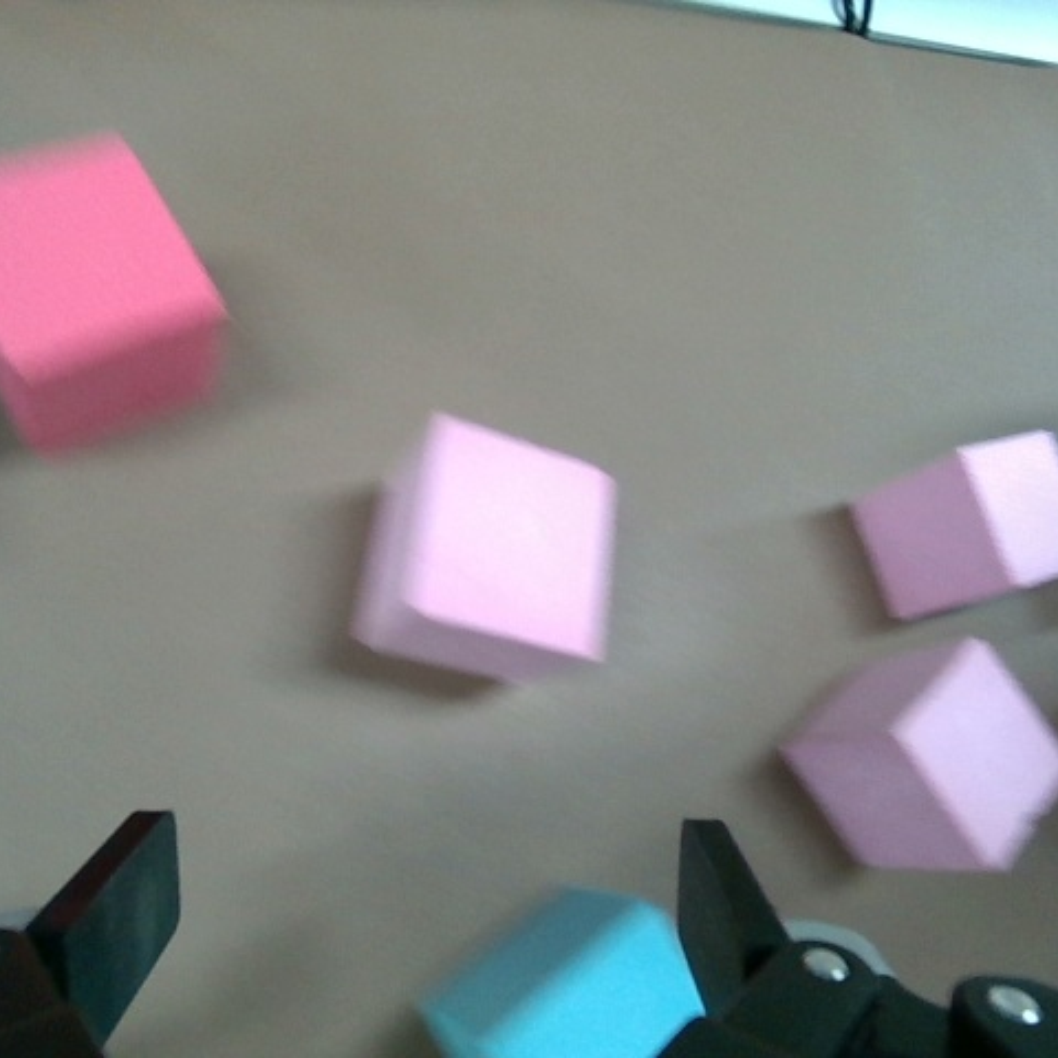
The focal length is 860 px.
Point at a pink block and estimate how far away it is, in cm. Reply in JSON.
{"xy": [933, 765], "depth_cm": 29.5}
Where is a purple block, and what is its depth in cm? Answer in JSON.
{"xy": [992, 519], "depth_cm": 33.9}
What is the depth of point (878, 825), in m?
0.32
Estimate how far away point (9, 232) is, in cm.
23.1
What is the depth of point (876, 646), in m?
0.38
